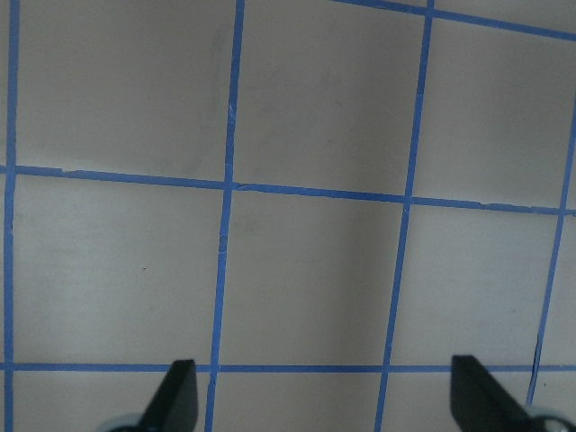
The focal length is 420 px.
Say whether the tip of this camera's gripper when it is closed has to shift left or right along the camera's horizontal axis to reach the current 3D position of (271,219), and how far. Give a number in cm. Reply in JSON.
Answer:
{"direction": "left", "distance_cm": 3.4}

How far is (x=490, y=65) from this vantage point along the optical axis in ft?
1.77

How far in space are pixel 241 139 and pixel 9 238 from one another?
287mm

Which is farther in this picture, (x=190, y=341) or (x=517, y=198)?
(x=517, y=198)

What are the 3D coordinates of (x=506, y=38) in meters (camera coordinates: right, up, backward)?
(0.281, 0.233, -0.540)

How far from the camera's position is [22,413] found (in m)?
0.50

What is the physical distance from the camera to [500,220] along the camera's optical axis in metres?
0.57

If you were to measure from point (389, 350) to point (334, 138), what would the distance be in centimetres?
29.4

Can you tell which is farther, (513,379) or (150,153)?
(513,379)

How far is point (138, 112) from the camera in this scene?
0.48 m

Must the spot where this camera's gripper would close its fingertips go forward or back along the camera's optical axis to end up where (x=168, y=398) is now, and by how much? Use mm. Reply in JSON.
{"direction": "back", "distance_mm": 41}

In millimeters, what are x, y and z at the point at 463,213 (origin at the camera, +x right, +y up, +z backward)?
(234, 5, -560)

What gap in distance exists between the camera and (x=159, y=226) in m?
0.50

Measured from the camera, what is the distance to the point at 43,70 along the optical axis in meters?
0.46

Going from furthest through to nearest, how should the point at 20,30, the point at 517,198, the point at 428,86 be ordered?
the point at 517,198, the point at 428,86, the point at 20,30

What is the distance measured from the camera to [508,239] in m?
0.57

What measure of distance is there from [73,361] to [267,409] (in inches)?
9.80

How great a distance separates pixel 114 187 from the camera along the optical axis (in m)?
0.48

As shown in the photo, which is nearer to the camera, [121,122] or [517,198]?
[121,122]

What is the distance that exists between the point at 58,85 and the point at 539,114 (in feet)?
1.97

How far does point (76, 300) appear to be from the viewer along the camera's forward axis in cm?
49.3

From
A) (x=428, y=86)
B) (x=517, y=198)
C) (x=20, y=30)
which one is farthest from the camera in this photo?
(x=517, y=198)

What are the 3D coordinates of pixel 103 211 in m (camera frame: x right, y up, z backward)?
(-0.217, 0.006, -0.486)

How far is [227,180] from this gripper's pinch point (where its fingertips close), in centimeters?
36.9

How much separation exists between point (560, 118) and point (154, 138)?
533 mm

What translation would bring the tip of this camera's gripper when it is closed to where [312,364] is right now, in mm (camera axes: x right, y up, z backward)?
(19, -137, -391)

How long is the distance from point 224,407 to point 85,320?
204 mm
